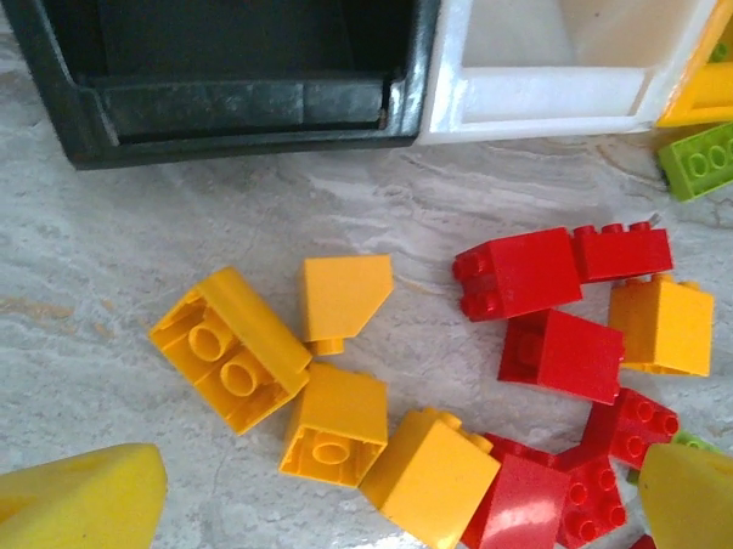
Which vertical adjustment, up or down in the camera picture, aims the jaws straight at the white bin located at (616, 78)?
Up.
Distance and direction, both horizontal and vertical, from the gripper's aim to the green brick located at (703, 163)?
16.4 centimetres right, then 2.4 centimetres up.
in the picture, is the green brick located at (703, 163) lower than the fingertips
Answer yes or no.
No.
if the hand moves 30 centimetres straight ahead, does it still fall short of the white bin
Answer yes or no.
No.
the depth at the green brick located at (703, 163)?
About 25.7 centimetres.
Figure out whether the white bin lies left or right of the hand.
Right.
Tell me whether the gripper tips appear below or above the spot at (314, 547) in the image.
Above.
